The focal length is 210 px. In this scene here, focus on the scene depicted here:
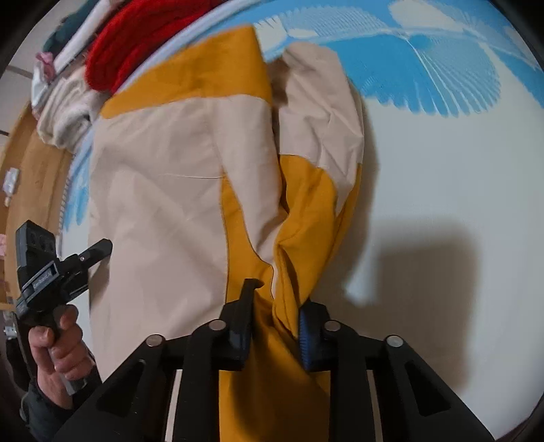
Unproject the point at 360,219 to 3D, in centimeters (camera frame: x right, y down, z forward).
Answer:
(5.5, -0.7, 12.4)

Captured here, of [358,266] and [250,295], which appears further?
[358,266]

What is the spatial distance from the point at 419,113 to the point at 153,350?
0.687 ft

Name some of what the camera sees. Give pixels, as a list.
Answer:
- garment (163,190)
- red knit (136,37)

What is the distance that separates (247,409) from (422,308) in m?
0.111

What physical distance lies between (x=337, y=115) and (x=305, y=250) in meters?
0.085

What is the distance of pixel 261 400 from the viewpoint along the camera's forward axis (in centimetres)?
7.1

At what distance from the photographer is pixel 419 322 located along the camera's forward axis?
0.097m

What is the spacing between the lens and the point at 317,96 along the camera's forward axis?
0.379ft

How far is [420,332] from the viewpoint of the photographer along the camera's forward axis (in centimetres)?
9.5

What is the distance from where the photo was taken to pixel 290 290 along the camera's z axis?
0.090 m

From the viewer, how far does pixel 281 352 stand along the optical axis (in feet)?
0.257

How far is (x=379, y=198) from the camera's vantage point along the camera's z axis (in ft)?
0.394

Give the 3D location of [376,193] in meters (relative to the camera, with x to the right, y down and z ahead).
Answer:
(0.066, -0.024, 0.121)

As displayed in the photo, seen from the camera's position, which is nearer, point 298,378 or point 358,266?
point 298,378

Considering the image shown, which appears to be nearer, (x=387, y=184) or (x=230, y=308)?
(x=230, y=308)

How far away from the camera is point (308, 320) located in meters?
0.081

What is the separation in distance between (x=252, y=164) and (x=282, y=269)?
0.063 metres
